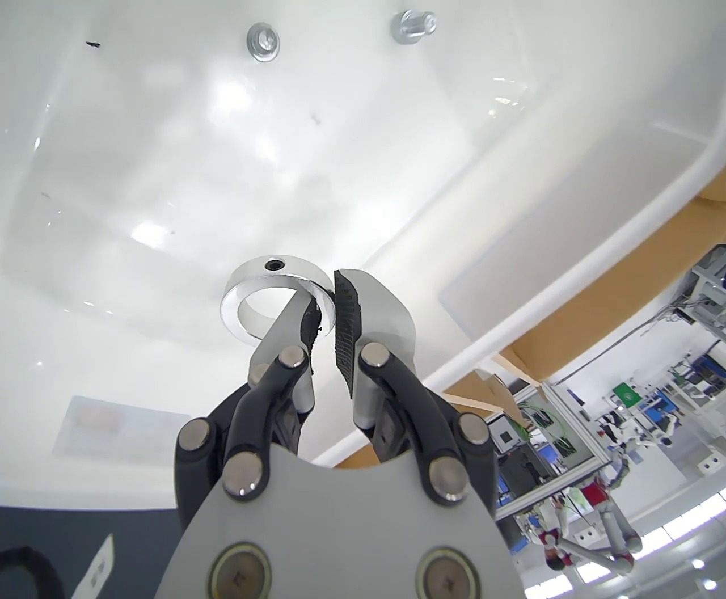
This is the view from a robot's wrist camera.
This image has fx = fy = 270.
Input: Tell me how far into the scene the glossy white plastic tray @ (169, 142) sits, measured from the camera. Report lengths in metres. A rough figure will do. Return JSON.
Output: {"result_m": 0.12}
Input: For this image, determine the depth of the spot at pixel (125, 364). Report lengths in metres. A rough figure will do. Return JSON.
Output: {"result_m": 0.19}
Input: For this image, is the camera closer to the spot at pixel (282, 176) or not, when compared with the spot at pixel (174, 29)? Return JSON.
Output: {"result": false}
Input: Checking: how far is the spot at pixel (630, 203) from my camera right now? Report lengths in metres. A rough figure will do. Return JSON.
Output: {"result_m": 0.17}
Input: is the spot at pixel (300, 39) closer than 0.05 m to the camera
Return JSON.
Output: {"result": false}
Input: Depth to the spot at pixel (317, 234), please. Report lengths in metres. A rough figure will do. Return JSON.
Output: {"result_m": 0.17}
Input: depth from camera for the spot at pixel (409, 568)
Report lengths in metres. A rough figure will do. Return JSON.
Output: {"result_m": 0.04}
